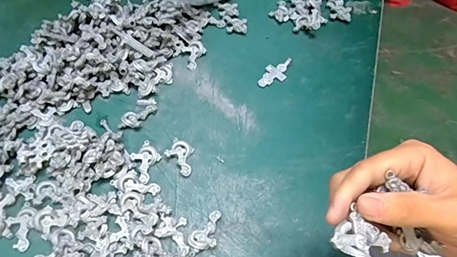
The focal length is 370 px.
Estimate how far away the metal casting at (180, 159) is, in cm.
41.9
